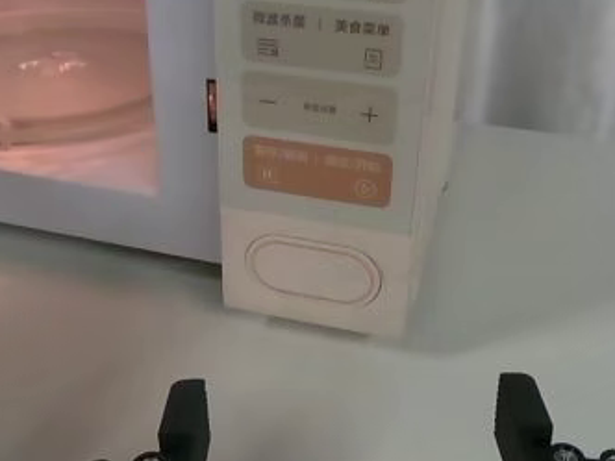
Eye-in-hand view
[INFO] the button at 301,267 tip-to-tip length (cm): 5.7
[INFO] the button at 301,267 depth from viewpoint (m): 0.304
